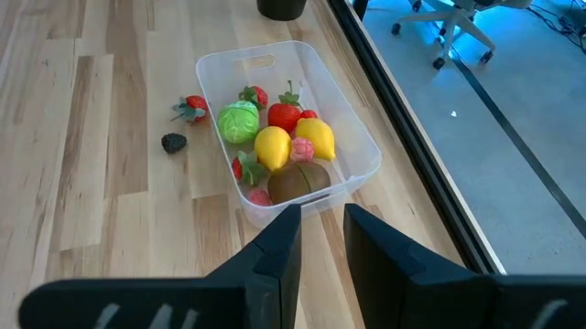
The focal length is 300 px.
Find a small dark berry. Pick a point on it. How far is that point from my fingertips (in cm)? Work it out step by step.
Where the fingertips would meet: pixel (326, 217), depth: about 10.9 cm
Small dark berry: pixel (172, 141), depth: about 33.5 cm
Forward = object depth - fingertip depth = 33.5 - 10.9 = 22.6 cm
Right of the fingertips: about -15.2 cm
Down from the fingertips: about -4.7 cm
Total distance = sqrt(forward^2 + right^2 + down^2) = sqrt(22.6^2 + (-15.2)^2 + (-4.7)^2) = 27.6 cm
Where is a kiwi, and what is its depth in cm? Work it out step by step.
Location: (298, 181)
Edges: (268, 189), (325, 169)
Size in pixels = sqrt((325 - 268)^2 + (189 - 169)^2) = 60 px
Physical size: about 6.3 cm
Depth = focal length * physical size / size in pixels = 300 * 6.3 / 60 = 31.5 cm
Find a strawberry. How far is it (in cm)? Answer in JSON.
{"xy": [189, 109], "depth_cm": 35.2}
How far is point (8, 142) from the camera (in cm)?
32.8
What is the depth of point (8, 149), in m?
0.324
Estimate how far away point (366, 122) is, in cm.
40.8
